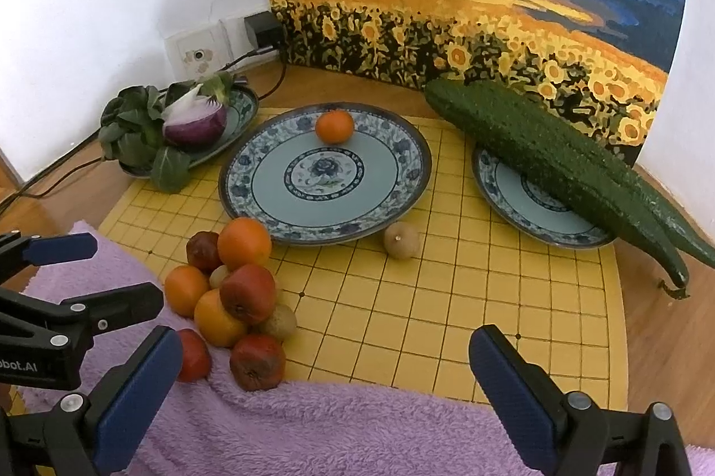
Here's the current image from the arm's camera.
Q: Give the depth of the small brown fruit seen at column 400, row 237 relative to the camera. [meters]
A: 0.220 meters.
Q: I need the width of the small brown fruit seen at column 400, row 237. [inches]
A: 1.0 inches.
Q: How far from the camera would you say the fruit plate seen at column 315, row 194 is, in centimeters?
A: 27.7 centimeters.
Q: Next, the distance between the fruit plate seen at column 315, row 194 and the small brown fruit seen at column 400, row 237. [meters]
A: 0.087 meters.
